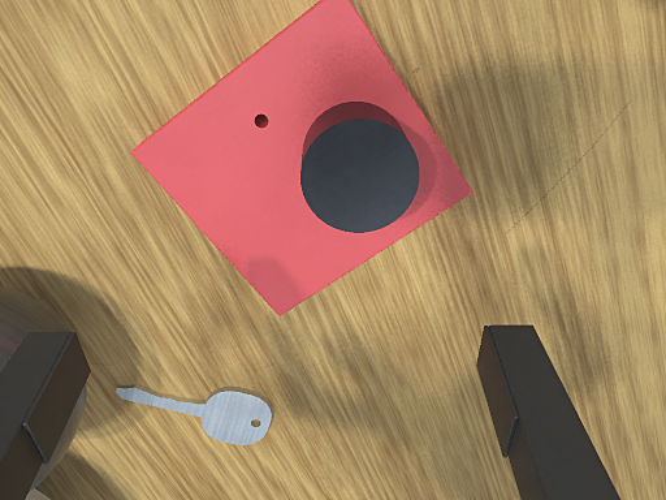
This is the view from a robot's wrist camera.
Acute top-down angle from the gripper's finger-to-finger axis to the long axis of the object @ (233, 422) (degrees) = 19
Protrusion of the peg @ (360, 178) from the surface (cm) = 2.2
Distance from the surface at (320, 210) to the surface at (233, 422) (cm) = 11.1
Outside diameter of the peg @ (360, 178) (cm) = 3.1
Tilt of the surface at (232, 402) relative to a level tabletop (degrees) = 0
